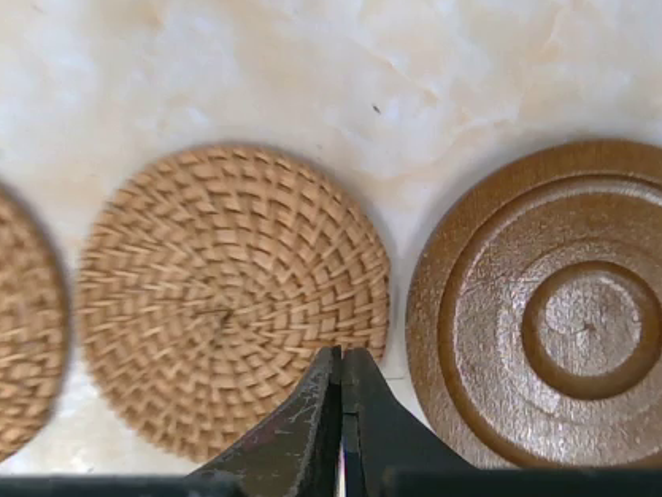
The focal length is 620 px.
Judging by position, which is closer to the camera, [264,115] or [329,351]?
[329,351]

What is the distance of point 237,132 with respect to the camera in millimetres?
189

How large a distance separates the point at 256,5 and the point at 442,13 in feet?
0.177

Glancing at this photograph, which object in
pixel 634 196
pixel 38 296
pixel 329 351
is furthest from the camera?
pixel 38 296

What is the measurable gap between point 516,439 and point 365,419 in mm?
105

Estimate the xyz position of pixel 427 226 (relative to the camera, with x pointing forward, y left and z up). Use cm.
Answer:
(18.6, -2.9, 0.7)

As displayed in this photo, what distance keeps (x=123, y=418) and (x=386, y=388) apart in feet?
0.394

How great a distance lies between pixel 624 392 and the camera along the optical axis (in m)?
0.176

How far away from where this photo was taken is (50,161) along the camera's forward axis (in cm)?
19.6

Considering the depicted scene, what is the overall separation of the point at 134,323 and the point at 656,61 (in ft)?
0.565

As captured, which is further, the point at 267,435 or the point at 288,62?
the point at 288,62

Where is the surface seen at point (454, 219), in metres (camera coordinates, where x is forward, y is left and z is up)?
(0.177, -0.035, 0.008)

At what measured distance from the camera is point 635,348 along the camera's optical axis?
0.574ft

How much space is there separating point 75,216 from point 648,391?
18.0 cm

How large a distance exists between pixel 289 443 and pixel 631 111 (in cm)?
14.7

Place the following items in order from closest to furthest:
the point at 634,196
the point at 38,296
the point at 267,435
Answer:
the point at 267,435
the point at 634,196
the point at 38,296

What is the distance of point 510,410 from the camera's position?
0.180 meters

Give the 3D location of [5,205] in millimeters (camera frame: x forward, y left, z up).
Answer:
(194, 99, 13)

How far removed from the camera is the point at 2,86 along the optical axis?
195 mm

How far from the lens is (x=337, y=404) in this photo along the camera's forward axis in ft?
0.337

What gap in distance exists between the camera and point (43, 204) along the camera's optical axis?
19.7 centimetres

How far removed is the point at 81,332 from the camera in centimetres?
19.4
